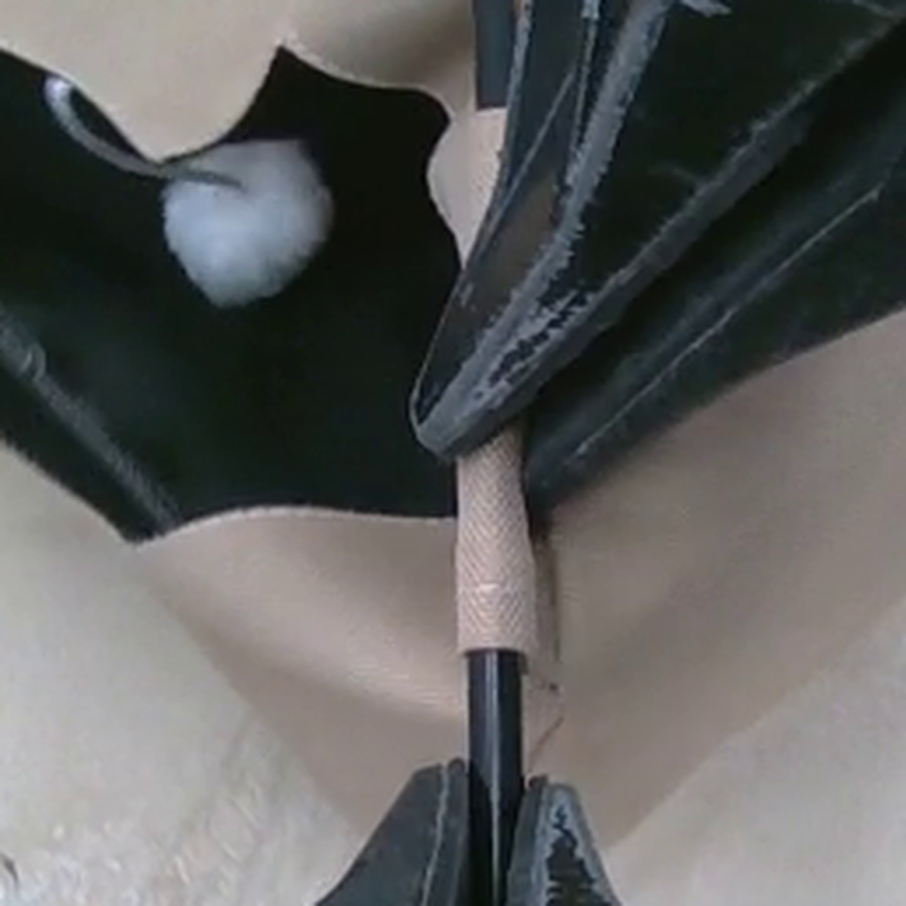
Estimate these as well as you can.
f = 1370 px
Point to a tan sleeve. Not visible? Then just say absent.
(498, 550)
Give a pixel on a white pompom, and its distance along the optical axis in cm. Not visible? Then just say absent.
(246, 218), 28 centimeters
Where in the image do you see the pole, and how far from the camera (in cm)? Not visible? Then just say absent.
(484, 718), 14 centimeters
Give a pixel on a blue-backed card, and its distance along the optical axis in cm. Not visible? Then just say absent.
absent
